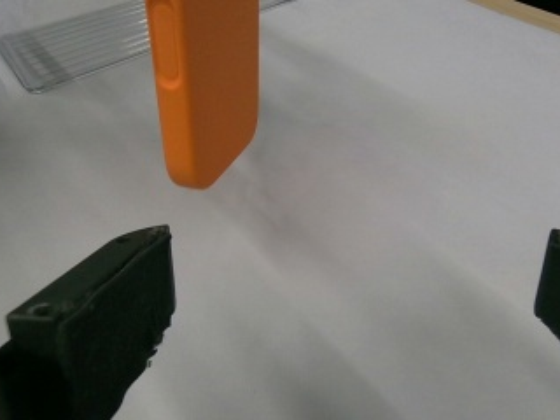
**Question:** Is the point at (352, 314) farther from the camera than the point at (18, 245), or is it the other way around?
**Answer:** point at (18, 245)

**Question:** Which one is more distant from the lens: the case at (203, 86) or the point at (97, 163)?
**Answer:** point at (97, 163)

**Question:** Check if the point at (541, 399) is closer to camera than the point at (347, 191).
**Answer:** Yes

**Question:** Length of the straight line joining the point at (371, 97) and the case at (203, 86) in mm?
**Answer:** 161

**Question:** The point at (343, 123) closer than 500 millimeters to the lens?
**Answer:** Yes

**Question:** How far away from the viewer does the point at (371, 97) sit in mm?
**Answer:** 258

